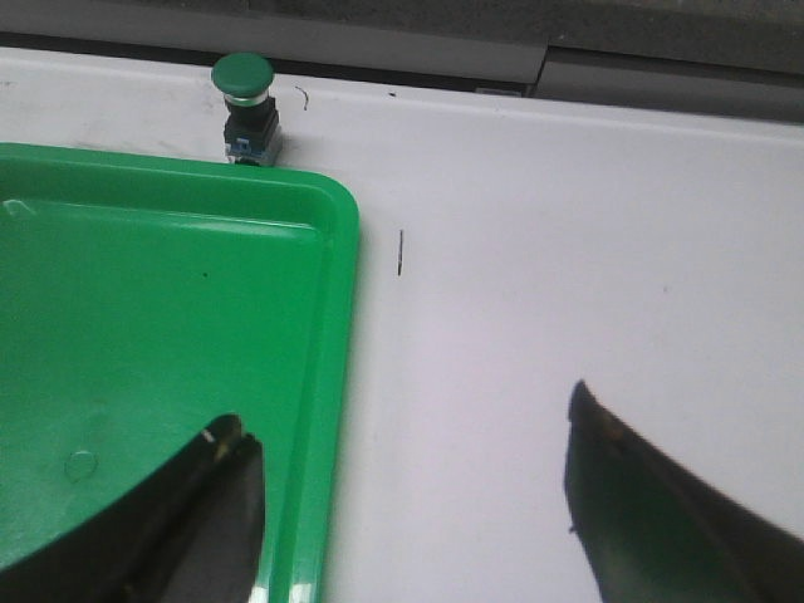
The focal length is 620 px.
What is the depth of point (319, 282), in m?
0.40
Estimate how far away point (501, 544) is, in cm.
32.1
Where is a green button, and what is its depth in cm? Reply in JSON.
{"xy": [241, 74], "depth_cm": 38.5}
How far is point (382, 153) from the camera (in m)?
0.47
